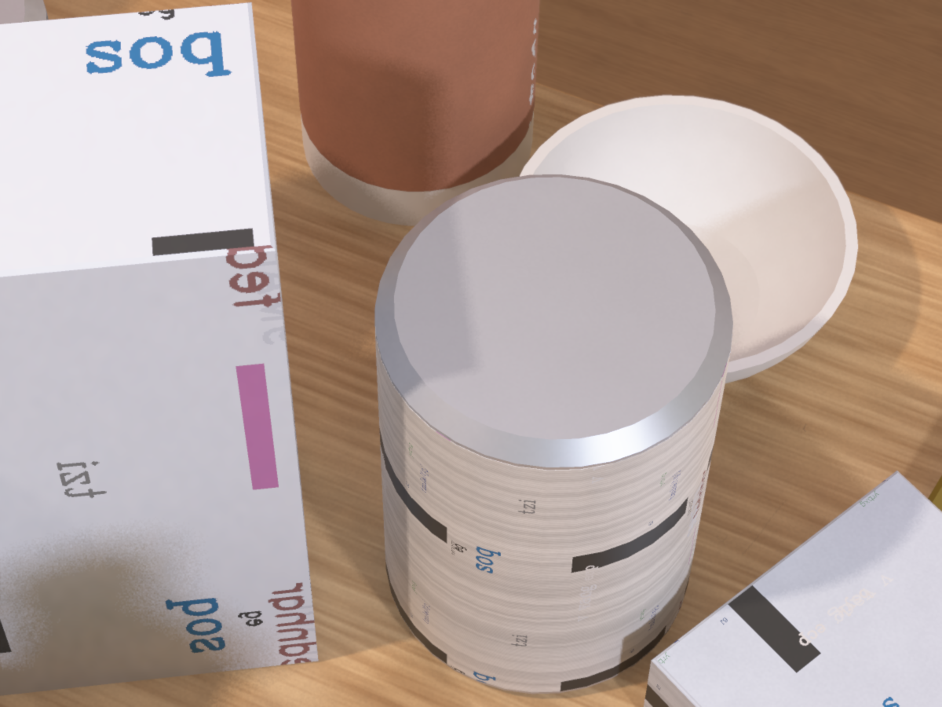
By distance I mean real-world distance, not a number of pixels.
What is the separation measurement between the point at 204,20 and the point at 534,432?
0.336ft

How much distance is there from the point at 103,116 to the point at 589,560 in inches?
5.56

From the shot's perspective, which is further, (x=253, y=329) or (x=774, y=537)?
(x=774, y=537)

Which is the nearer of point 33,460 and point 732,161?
point 33,460

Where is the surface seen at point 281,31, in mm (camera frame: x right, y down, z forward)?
(-55, -93, 655)

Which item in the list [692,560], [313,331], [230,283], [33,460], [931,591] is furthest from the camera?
[313,331]

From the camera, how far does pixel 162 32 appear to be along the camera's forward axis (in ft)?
1.426

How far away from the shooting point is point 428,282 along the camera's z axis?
0.469 metres

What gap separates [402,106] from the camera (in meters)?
0.575

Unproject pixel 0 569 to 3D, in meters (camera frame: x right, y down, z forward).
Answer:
(-0.101, 0.046, 0.487)

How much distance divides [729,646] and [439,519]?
0.078 meters

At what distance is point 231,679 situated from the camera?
0.540 metres

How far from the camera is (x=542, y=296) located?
1.534 ft

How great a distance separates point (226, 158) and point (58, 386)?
0.056 metres

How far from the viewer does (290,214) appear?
0.618 meters

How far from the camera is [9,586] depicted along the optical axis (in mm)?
494

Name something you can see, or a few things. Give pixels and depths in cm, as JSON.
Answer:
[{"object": "can", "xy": [546, 426], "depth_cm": 45.0}]

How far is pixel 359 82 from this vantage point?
1.875 feet
